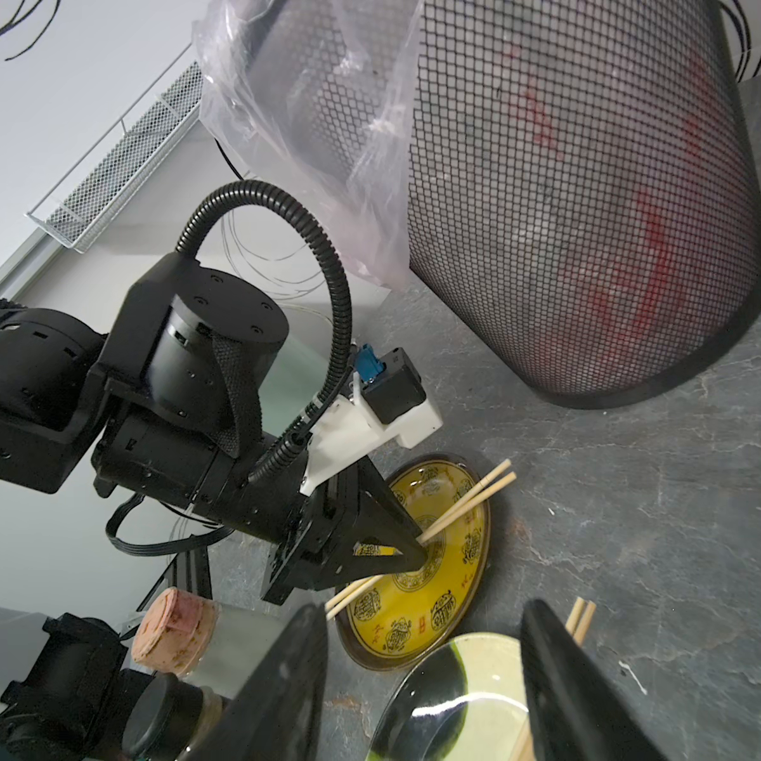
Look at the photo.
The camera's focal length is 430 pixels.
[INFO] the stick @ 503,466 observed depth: 31 centimetres
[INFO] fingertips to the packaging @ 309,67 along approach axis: 12 centimetres
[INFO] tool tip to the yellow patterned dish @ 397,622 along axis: 13 centimetres
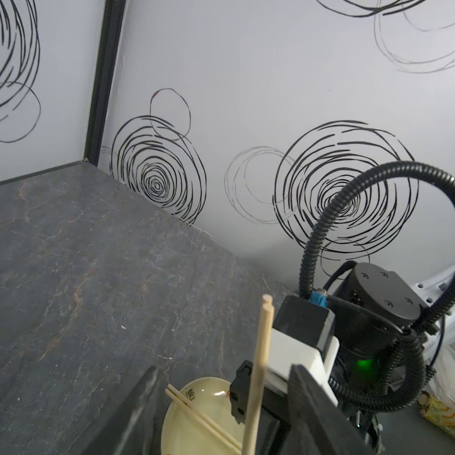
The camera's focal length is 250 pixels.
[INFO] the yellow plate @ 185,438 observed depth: 33 centimetres
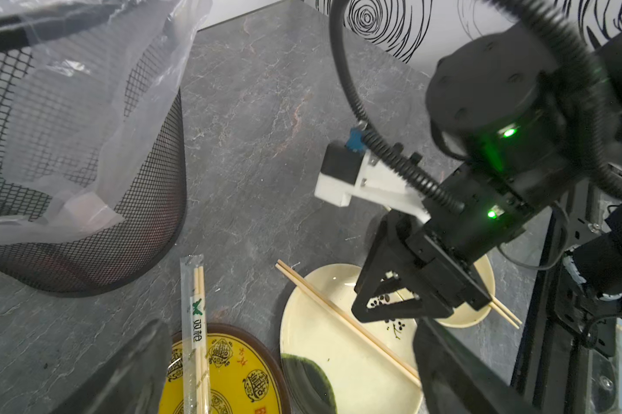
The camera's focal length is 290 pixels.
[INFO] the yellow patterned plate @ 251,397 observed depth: 26 centimetres
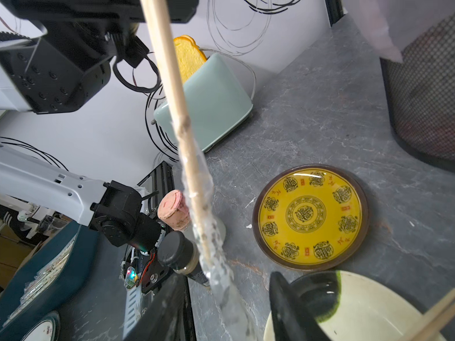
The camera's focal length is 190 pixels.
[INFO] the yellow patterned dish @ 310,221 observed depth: 26 centimetres
